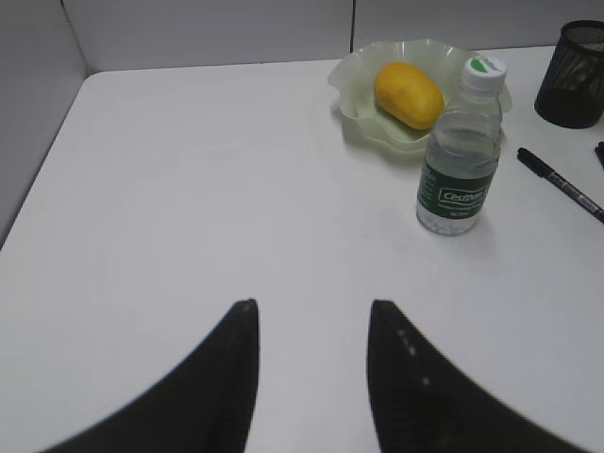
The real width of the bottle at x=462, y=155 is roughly 5.8 centimeters.
